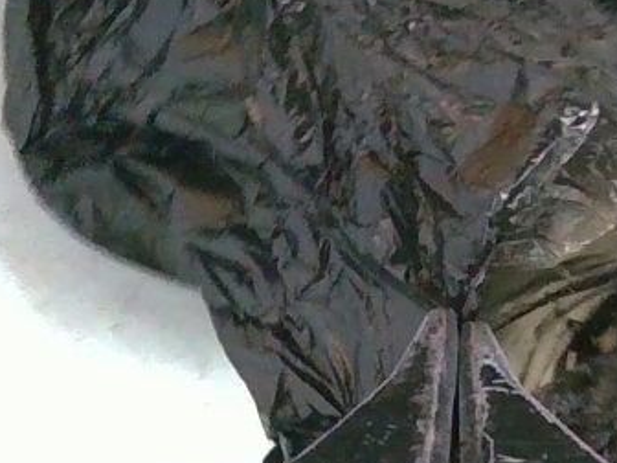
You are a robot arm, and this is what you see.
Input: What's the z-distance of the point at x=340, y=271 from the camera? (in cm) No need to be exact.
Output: 17cm
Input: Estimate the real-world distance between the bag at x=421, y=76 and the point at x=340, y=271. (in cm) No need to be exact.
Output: 5cm
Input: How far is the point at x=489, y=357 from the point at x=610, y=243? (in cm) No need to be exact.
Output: 5cm
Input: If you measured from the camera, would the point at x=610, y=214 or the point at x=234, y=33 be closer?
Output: the point at x=610, y=214
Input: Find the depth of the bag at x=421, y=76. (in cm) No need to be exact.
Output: 17cm
